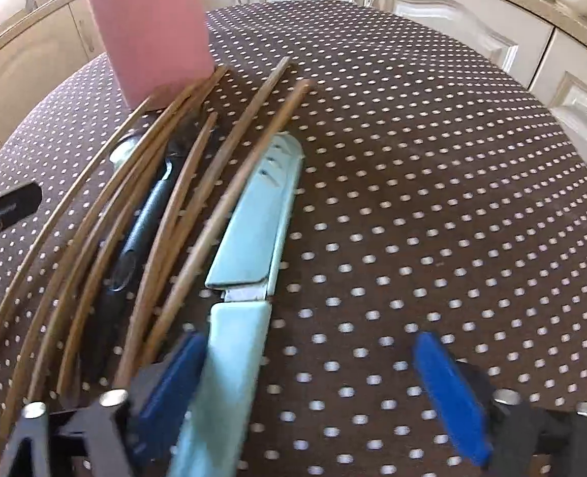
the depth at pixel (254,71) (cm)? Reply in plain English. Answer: In camera coordinates, pixel (254,71) has a depth of 22.0 centimetres.
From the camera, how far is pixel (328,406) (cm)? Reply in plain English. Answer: Along the camera's viewing axis, pixel (328,406) is 10.1 centimetres out.
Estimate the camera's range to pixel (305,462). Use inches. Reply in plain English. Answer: Measured from the camera, pixel (305,462) is 3.6 inches away.
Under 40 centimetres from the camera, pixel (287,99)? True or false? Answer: true
